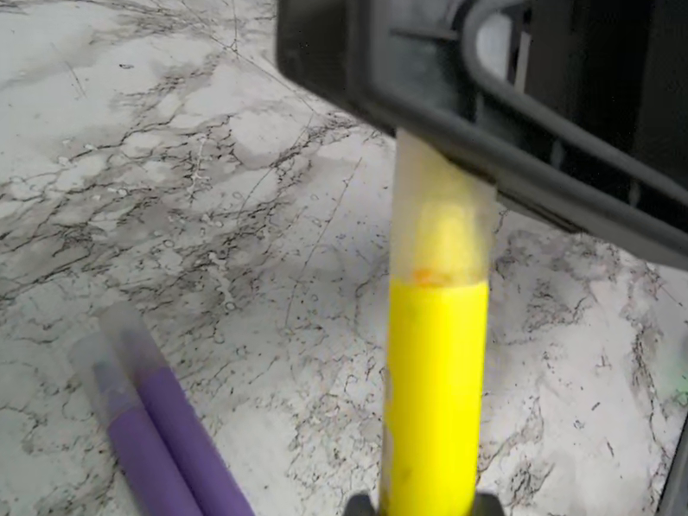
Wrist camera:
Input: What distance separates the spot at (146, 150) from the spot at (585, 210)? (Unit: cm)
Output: 32.3 cm
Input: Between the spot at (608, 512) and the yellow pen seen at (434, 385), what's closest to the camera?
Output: The yellow pen seen at (434, 385)
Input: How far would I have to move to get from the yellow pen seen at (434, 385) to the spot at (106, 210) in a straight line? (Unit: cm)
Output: 26.7 cm
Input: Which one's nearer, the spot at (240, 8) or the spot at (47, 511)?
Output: The spot at (47, 511)
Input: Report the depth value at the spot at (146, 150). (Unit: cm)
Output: 35.7 cm
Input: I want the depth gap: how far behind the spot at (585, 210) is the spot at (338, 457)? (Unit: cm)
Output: 19.9 cm
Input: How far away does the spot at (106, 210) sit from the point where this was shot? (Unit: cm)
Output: 31.5 cm
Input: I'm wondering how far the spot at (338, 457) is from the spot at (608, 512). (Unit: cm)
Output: 15.7 cm
